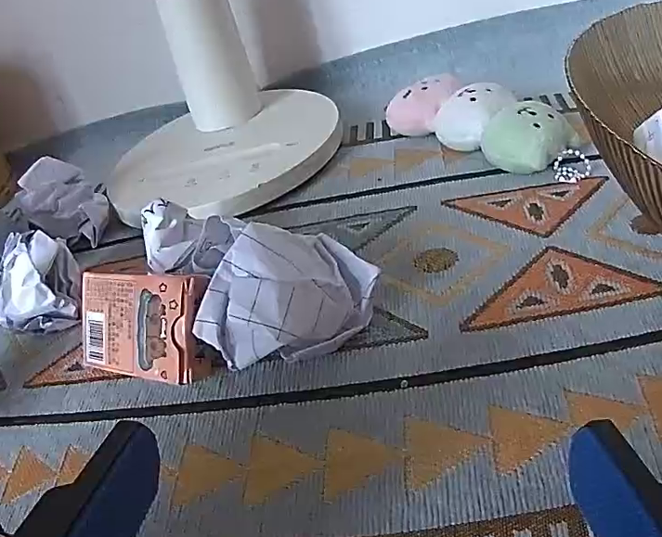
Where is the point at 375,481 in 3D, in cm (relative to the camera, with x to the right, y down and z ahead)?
(1.3, 6.5, 16.5)

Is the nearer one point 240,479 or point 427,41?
point 240,479

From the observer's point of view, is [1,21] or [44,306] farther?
[1,21]

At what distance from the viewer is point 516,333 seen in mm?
199

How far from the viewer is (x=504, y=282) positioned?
22.0cm

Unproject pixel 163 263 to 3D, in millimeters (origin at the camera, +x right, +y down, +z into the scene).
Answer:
(-68, -2, 227)

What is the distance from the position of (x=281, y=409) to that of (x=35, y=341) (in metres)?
0.148

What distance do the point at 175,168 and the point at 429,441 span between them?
9.33 inches

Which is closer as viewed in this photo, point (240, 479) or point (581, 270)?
point (240, 479)

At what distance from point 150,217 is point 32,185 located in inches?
4.85

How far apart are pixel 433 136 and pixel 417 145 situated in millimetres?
13

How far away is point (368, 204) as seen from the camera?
0.285 m

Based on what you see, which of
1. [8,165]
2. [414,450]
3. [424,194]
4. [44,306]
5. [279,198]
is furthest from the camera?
[8,165]

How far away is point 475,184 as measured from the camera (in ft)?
0.916

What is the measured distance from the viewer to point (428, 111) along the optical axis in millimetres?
310

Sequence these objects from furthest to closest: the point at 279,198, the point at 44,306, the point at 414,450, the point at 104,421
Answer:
the point at 279,198, the point at 44,306, the point at 104,421, the point at 414,450

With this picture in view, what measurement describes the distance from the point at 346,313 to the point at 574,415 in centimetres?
8.9

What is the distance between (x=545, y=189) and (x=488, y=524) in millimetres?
172

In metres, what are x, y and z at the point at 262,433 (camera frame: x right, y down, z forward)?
(-0.024, 0.057, 0.190)

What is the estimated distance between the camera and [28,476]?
19.4 centimetres

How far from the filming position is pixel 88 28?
39.9 centimetres

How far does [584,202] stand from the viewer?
248 millimetres

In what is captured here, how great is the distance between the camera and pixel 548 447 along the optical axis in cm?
15.9
